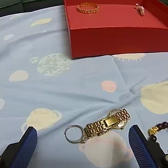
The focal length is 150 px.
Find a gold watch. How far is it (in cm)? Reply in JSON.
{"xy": [107, 121], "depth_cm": 14.8}
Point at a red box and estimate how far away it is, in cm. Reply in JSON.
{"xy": [131, 39], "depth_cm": 20.2}
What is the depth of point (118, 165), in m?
0.125
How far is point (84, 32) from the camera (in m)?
0.184
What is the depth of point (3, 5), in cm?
68.4
